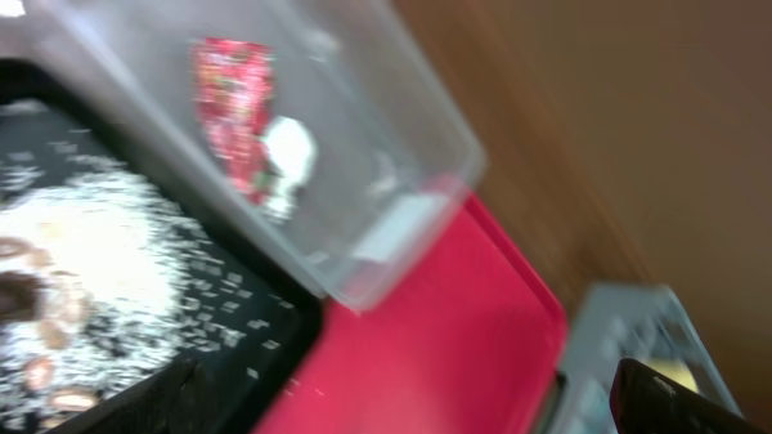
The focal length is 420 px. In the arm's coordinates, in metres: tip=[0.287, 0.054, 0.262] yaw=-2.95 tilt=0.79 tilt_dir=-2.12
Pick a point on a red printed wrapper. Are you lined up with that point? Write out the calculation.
Red printed wrapper: at (233, 62)
Spot straight below the gripper: (209, 303)
Error right in the image ≈ 0.005 m
Error up in the image ≈ 0.190 m
Image right, in the arm's axes = (cos(yaw), sin(yaw)) = (cos(-2.95), sin(-2.95)) = (-0.982, -0.190)
Image up, in the arm's axes = (-sin(yaw), cos(yaw)) = (0.190, -0.982)
Move = error right × image right + error up × image up = 0.005 × (-0.982, -0.190) + 0.190 × (0.190, -0.982) = (0.031, -0.188) m
New position = tip + move = (0.287, 0.054) + (0.031, -0.188) = (0.318, -0.134) m
Length of the move = √(0.031² + (-0.188)²) = 0.191 m
Lined up (within 0.02 m)? 0.191 ≥ 0.02, so no
